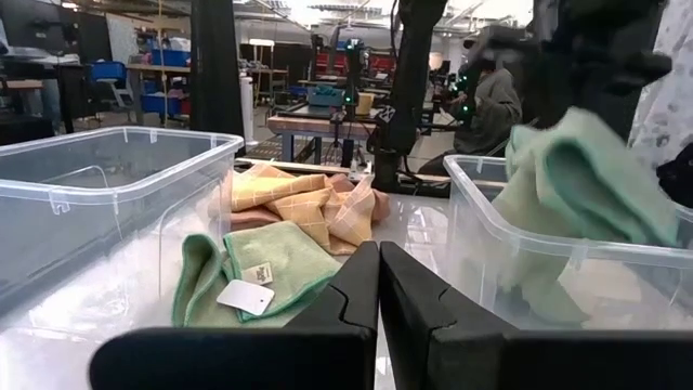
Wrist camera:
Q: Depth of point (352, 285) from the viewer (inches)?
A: 2.9 inches.
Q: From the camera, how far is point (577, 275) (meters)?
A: 0.248 meters.
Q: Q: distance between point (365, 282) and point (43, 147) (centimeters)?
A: 44.4 centimeters.
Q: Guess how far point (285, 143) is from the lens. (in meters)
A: 1.960 meters.
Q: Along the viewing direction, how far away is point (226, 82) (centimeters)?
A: 339.9 centimeters.
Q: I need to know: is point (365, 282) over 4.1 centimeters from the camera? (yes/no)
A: Yes.
